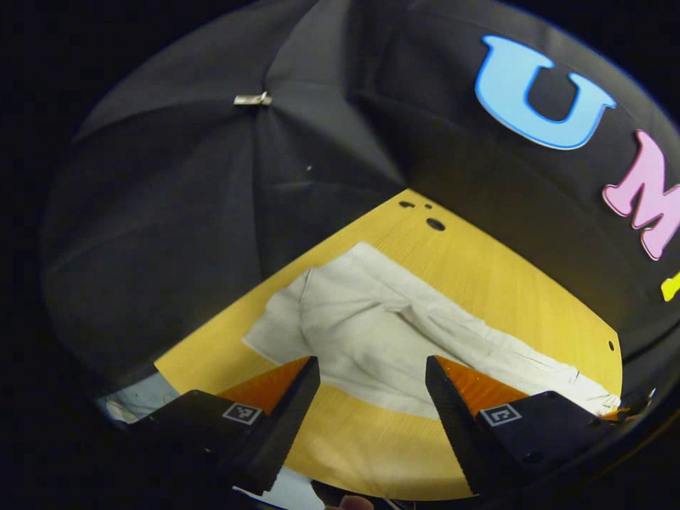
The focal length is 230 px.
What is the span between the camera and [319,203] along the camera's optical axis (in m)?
0.648

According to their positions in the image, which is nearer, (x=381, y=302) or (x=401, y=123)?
(x=381, y=302)

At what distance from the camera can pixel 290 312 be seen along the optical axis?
0.845 feet

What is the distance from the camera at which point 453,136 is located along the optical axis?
421 mm

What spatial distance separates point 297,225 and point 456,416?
25.58 inches

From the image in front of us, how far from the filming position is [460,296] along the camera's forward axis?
0.344 metres

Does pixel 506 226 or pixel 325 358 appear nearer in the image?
pixel 325 358

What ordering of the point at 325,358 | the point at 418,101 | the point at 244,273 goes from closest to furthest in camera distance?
the point at 325,358, the point at 418,101, the point at 244,273

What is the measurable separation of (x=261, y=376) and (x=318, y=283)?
0.200 m

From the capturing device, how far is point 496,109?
28.2 cm

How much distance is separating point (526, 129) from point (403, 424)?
587 mm

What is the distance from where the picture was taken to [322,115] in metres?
0.509

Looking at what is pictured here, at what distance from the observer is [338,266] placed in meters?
0.337

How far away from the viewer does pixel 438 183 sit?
54.9cm

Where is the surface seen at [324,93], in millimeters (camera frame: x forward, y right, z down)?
(469, -67, -498)

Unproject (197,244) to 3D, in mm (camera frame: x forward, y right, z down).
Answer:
(527, -389, -34)

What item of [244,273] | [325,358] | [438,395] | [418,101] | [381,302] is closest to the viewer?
[438,395]

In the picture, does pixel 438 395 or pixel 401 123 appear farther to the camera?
pixel 401 123

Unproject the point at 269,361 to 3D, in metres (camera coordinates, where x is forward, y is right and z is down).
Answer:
(0.205, -0.078, 0.124)

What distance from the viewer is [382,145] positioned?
0.558 meters

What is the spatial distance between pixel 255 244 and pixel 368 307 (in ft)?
1.549

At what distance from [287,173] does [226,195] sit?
18.4 cm

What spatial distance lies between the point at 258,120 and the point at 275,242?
0.421 m
